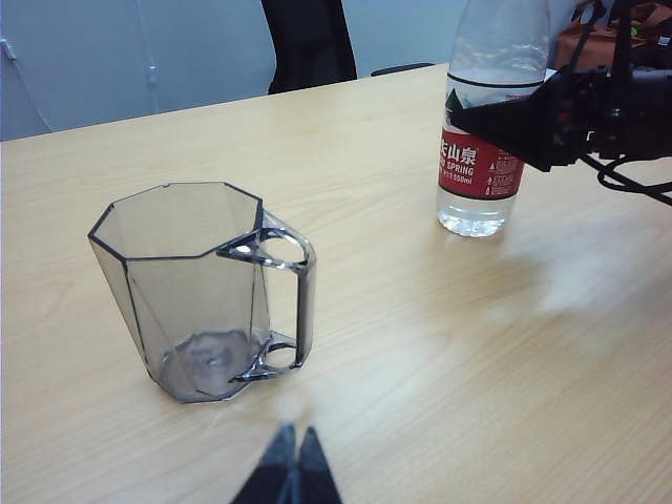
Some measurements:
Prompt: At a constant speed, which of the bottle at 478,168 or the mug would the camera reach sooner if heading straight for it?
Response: The mug.

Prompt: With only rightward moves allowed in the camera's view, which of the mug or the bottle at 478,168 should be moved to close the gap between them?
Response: The mug.

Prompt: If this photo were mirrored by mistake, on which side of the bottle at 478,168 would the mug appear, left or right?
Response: Right.

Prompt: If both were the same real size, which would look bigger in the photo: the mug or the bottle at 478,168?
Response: The mug.

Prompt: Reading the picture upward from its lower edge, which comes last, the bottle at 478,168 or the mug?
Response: The bottle.

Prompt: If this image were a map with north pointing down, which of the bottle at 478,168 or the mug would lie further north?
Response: The mug.

